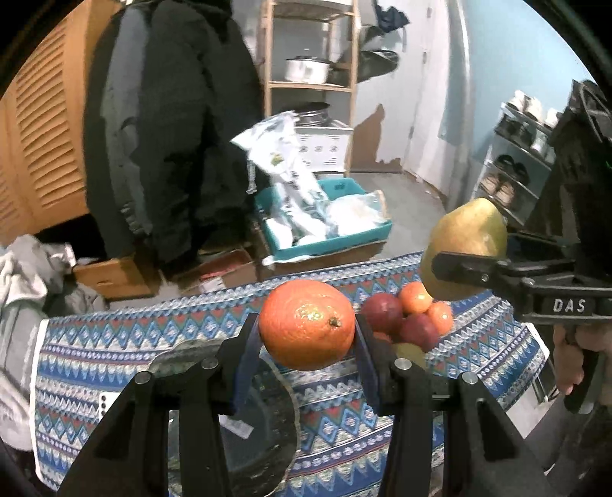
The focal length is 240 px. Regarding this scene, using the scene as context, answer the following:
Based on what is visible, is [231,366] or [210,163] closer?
[231,366]

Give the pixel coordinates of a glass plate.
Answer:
[264, 432]

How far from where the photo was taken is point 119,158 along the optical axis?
36.2cm

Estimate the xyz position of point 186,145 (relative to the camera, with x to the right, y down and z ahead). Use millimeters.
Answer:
(-249, -236, 409)

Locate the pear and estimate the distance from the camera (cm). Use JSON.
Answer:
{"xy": [465, 231], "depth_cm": 12.0}

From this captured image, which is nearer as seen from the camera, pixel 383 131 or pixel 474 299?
pixel 474 299

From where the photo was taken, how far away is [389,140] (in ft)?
5.292

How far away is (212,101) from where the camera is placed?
417 millimetres

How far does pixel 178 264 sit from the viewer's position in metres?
0.781

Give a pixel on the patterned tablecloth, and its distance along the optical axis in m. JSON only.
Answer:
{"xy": [115, 344], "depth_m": 0.301}

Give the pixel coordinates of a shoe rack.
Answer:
[513,168]

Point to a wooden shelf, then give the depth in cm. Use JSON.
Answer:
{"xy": [310, 86], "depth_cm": 60.1}

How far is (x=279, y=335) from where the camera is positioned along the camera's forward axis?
0.309ft

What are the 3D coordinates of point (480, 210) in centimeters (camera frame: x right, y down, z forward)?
(11.8, -3.1, 12.2)

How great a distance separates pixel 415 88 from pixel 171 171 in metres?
1.816

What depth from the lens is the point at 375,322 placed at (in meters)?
0.353

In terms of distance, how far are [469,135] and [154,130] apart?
163.9cm

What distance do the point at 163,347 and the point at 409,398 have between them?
396 mm

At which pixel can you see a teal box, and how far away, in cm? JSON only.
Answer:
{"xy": [325, 229], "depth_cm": 63.2}

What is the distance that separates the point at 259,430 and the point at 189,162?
51.9cm

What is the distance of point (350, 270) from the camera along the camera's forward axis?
0.454m

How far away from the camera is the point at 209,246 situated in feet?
2.770

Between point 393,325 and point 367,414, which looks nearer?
point 367,414
